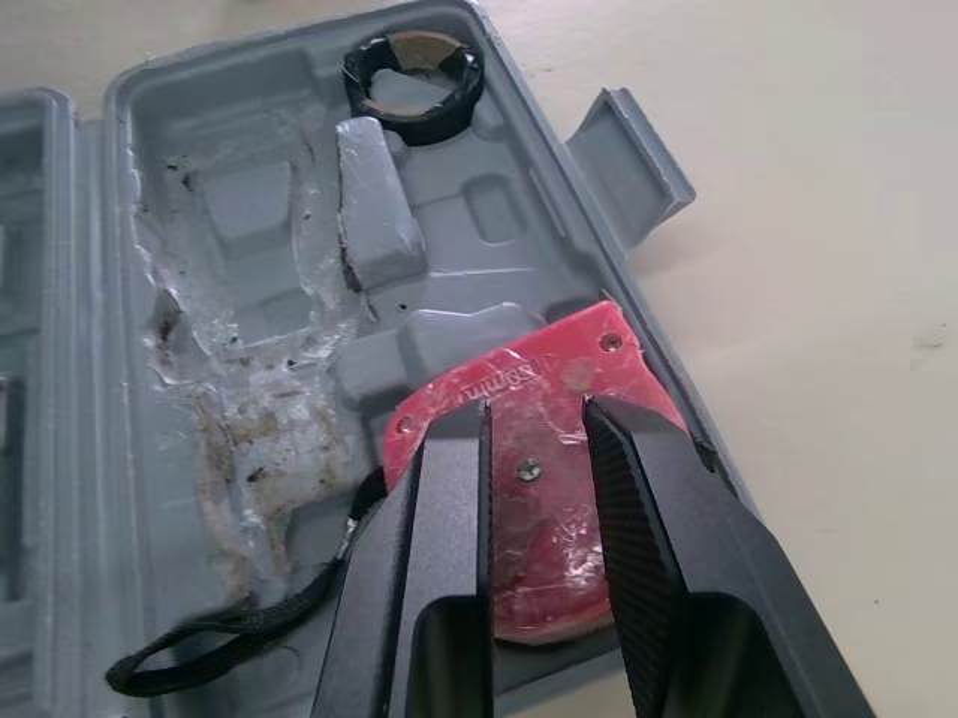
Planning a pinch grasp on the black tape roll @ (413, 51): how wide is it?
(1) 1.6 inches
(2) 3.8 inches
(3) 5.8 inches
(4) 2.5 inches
(1) 1.6 inches
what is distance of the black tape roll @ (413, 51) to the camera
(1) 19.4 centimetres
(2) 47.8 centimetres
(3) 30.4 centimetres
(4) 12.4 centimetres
(1) 19.4 centimetres
